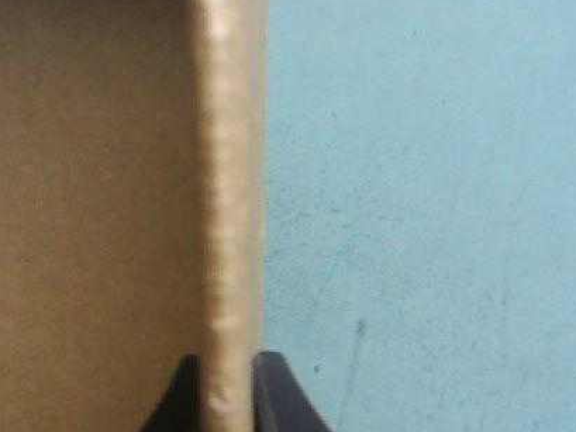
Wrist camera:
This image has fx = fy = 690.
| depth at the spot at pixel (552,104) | 49.1 centimeters |
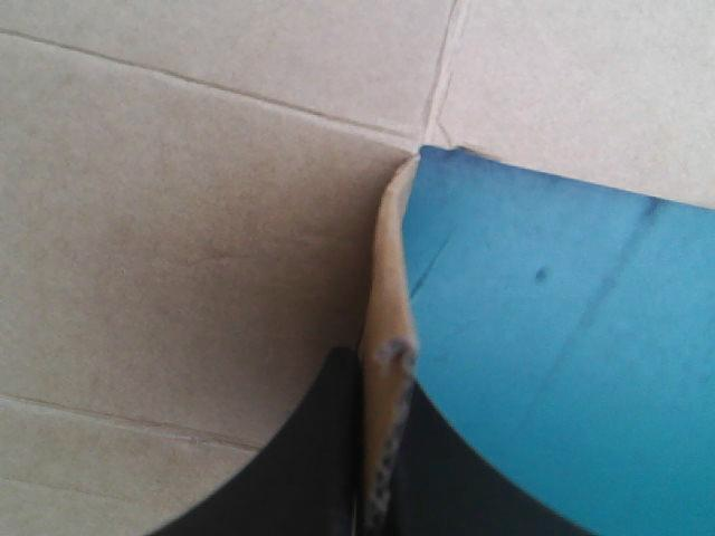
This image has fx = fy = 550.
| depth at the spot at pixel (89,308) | 15.8 centimeters |
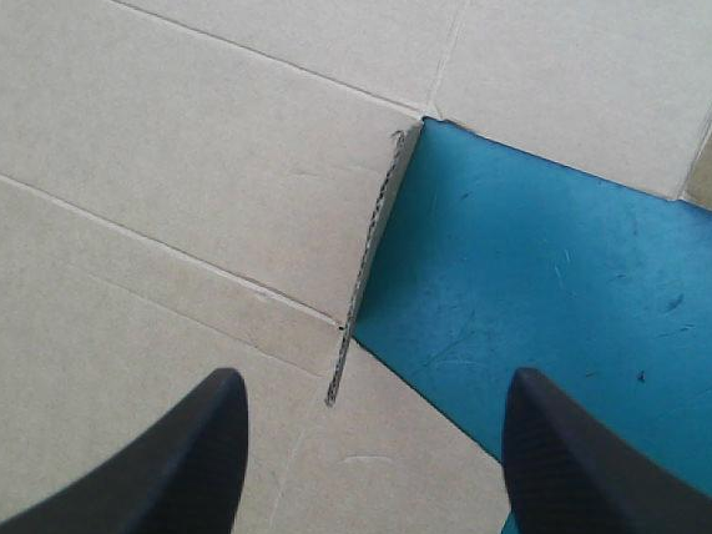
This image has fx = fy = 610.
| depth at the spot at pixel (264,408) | 29.7 centimeters |
